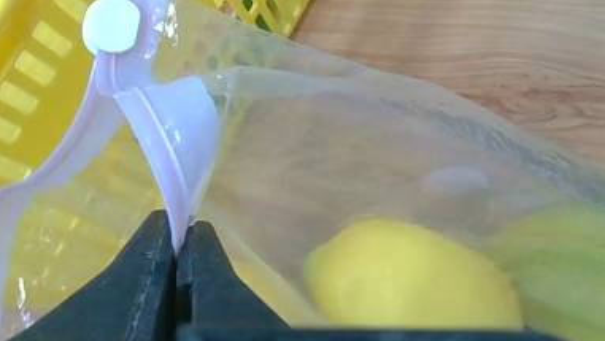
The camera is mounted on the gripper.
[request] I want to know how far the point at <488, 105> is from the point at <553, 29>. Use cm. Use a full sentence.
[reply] The distance separating the point at <488, 105> and the point at <553, 29> is roughly 6.0 centimetres.
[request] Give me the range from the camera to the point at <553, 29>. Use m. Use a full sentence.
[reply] The camera sees the point at <553, 29> at a depth of 0.427 metres.
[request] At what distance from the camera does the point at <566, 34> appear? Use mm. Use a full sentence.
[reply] The camera is separated from the point at <566, 34> by 423 millimetres.
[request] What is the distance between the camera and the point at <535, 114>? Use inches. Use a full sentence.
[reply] From where the picture was taken, the point at <535, 114> is about 16.2 inches away.
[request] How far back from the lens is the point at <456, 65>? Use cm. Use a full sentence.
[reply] The estimated depth of the point at <456, 65> from the camera is 44.1 centimetres.
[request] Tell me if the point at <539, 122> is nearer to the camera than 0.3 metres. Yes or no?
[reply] No
